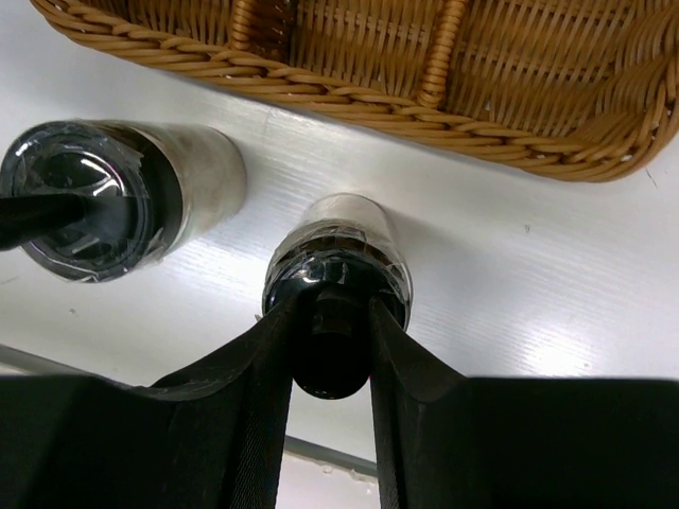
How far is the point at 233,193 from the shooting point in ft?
0.771

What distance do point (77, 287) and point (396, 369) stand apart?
11.12 inches

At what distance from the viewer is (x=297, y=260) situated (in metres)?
0.151

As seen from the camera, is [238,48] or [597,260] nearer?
[238,48]

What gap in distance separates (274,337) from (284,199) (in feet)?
0.537

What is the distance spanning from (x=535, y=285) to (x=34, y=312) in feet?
1.125

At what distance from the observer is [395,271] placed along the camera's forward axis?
0.161 m

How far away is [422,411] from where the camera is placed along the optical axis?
43 millimetres

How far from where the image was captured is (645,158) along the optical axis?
0.574ft

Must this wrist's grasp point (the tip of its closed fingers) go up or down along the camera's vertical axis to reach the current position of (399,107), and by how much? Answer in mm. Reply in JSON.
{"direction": "up", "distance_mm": 82}

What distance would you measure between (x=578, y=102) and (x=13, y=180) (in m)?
0.259

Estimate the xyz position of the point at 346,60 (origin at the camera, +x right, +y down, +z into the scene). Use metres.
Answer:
(-0.001, -0.104, 0.227)

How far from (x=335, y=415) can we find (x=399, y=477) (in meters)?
0.245

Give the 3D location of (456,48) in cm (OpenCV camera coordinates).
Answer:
(5.6, -10.6, 21.6)

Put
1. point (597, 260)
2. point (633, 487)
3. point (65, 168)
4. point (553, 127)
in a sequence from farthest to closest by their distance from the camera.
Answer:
point (597, 260)
point (553, 127)
point (65, 168)
point (633, 487)

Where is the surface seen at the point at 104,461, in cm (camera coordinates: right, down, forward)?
(-2.2, 1.9, 3.8)

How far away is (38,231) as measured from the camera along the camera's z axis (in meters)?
0.130

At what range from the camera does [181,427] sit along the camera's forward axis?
4.8cm

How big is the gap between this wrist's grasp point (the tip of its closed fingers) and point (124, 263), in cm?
8.1

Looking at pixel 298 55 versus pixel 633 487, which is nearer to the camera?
pixel 633 487

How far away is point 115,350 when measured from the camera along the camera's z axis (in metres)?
0.297

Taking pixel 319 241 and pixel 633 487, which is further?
pixel 319 241

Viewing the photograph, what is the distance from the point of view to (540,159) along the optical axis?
0.180 m

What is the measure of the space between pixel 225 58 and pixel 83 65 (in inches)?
4.92

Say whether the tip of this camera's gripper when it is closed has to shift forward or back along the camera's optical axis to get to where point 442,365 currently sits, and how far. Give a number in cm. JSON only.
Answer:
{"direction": "back", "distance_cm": 6.2}

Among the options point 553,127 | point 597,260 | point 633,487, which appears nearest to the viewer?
point 633,487

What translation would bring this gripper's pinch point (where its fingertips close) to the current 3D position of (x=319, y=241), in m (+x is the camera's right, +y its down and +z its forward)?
(-0.005, -0.023, 0.008)
